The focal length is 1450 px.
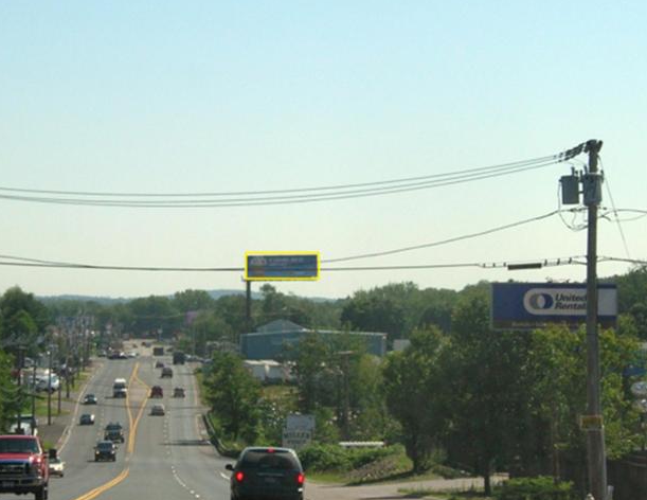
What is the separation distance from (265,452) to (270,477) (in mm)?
741

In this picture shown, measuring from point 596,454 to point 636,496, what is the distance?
54.2 feet

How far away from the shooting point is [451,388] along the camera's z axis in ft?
223

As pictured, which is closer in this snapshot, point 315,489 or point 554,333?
point 554,333

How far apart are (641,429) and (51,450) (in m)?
25.4

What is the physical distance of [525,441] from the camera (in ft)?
217

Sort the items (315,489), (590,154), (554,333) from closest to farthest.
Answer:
(590,154) < (554,333) < (315,489)

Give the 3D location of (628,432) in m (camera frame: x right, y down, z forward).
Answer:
(12.22, 7.33, 58.97)

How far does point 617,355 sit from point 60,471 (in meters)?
33.2

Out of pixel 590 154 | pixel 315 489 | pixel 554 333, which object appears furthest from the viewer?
pixel 315 489

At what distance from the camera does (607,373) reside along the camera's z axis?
59.1 metres

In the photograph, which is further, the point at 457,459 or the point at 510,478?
the point at 457,459

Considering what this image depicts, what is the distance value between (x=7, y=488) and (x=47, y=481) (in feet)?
6.11

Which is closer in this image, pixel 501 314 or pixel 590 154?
pixel 590 154

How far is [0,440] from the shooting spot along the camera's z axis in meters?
45.0

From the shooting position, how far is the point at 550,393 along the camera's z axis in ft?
195

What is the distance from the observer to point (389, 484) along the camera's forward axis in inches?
3129

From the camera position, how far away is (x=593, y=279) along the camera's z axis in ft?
133

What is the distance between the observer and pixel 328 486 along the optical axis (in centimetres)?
7917

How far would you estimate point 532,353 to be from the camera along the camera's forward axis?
214ft

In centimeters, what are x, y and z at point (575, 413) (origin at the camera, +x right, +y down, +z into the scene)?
(980, 637, 5708)

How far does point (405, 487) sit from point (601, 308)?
13146mm

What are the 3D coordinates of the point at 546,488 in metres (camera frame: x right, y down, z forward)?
(8.32, 8.91, 54.67)
